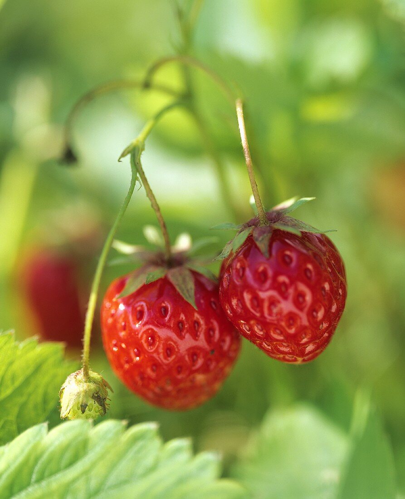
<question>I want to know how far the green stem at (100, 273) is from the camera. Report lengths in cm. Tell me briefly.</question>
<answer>Looking through the camera, the green stem at (100, 273) is about 14.8 centimetres away.</answer>
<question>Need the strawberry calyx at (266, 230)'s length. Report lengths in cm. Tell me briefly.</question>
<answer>At its longest, the strawberry calyx at (266, 230) measures roughly 2.0 centimetres.</answer>
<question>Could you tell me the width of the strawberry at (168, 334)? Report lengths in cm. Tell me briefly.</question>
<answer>The estimated width of the strawberry at (168, 334) is 2.2 centimetres.</answer>
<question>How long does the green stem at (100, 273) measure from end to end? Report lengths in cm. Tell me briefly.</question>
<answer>The object referred to as the green stem at (100, 273) is roughly 3.8 centimetres long.</answer>
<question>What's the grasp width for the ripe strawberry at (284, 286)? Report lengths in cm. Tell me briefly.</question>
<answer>The ripe strawberry at (284, 286) has a width of 2.1 centimetres.</answer>
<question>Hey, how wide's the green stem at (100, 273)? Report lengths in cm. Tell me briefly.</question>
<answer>The width of the green stem at (100, 273) is 0.1 centimetres.</answer>
